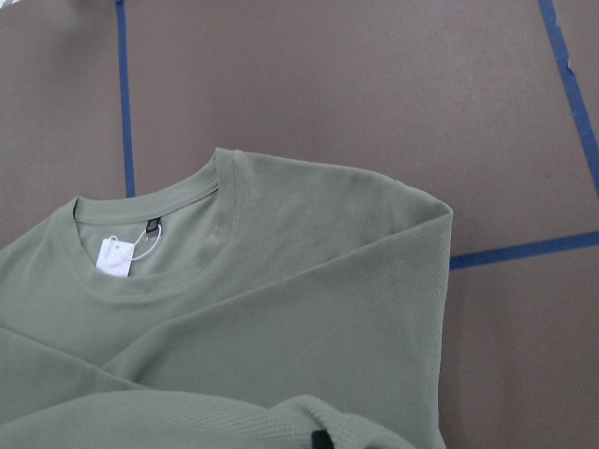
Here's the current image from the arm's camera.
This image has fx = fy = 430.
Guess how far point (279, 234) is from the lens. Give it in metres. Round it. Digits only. 0.37
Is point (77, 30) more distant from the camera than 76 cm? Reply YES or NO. NO
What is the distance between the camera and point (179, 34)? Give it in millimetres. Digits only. 449
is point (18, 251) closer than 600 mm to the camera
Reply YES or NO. YES
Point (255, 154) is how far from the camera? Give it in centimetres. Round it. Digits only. 39
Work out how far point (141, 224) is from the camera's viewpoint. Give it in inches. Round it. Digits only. 16
